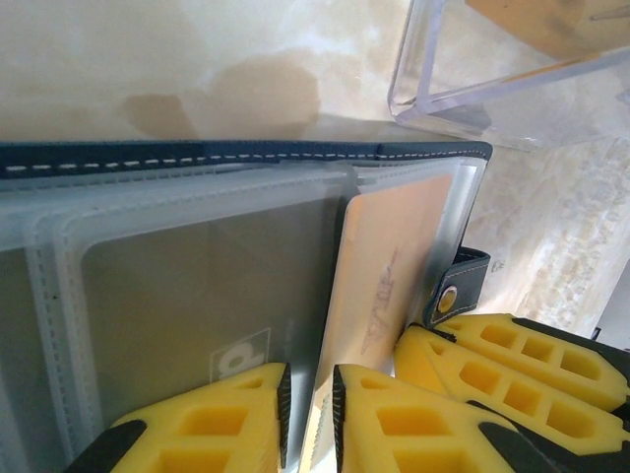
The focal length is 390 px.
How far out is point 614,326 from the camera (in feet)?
1.815

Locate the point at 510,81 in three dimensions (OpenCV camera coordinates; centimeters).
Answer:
(4.2, -3.3, 8.0)

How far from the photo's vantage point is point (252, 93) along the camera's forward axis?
7.3 centimetres

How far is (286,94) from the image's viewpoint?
7.8cm

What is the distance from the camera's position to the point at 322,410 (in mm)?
108

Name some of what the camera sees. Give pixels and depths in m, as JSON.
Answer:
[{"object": "grey card", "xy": [237, 356], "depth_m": 0.079}, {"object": "dark navy card holder", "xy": [247, 157], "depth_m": 0.072}]

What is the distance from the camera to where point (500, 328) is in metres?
0.134

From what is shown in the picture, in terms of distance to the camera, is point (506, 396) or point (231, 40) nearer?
point (231, 40)

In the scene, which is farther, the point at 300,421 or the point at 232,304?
the point at 300,421

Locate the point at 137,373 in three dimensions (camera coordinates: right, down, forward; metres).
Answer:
(-0.028, 0.022, 0.063)

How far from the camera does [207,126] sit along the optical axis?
0.228ft

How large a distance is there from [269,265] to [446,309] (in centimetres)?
8.0

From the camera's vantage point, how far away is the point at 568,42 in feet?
0.391

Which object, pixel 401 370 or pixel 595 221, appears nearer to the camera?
pixel 401 370

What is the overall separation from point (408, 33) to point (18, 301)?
3.72 inches

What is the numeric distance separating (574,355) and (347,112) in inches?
4.15

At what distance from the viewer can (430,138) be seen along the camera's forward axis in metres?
0.115

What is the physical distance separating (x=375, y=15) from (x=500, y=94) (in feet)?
0.105
